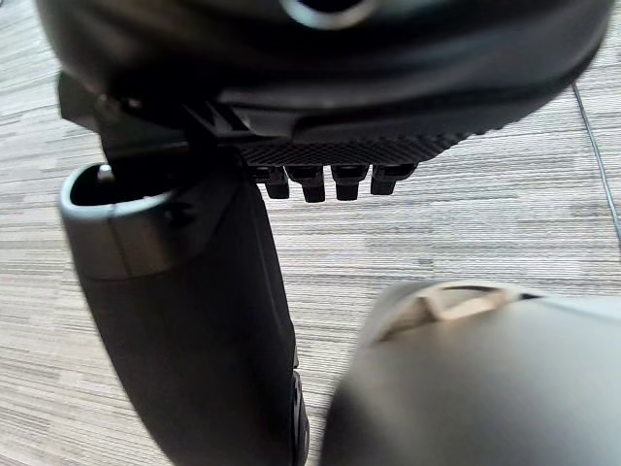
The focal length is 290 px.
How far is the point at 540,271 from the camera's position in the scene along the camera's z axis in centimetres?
48.5

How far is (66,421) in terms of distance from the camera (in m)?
0.686

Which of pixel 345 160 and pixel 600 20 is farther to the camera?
pixel 345 160

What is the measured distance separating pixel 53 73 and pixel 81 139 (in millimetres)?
410

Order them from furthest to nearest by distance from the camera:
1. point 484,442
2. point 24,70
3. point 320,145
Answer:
1. point 24,70
2. point 484,442
3. point 320,145

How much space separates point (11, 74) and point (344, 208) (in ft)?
5.148

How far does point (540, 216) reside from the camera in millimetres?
505

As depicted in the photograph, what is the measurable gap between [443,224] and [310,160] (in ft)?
1.757

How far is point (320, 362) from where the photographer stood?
550 millimetres

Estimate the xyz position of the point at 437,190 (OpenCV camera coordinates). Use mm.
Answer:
(234, -91, 564)

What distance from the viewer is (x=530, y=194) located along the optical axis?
51.7cm

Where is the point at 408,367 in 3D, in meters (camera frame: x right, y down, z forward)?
(0.043, 0.060, 0.136)

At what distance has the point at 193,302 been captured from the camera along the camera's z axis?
0.046 m

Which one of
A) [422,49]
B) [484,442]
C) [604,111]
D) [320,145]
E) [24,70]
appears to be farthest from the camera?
[24,70]

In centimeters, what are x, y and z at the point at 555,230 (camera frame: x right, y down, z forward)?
(40.7, -1.2, 49.4)

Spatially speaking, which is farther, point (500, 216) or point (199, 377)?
point (500, 216)

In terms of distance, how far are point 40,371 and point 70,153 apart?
2.068ft

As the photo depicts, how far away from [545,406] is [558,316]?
48 mm

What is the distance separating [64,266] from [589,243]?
118.7cm

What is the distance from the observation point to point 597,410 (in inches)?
5.31

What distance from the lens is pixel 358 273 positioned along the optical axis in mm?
569

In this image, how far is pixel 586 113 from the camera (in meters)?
0.524
